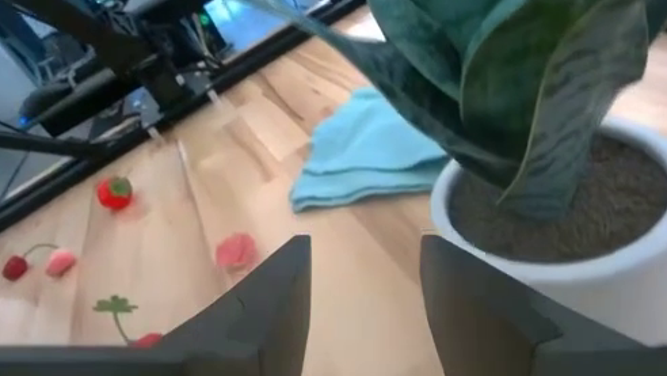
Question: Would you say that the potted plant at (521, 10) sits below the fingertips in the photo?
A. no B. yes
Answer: A

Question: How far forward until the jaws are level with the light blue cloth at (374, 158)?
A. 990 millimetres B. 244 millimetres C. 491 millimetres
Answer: B

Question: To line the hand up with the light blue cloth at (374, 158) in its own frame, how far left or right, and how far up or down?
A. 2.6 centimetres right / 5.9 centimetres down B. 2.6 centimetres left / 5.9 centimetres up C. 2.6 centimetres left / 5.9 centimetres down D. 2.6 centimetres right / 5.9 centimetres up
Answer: A

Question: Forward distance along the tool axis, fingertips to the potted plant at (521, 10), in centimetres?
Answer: 0.6 centimetres

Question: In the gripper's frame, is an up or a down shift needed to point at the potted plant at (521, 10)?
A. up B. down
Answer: A

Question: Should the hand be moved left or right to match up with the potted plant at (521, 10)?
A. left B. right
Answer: B

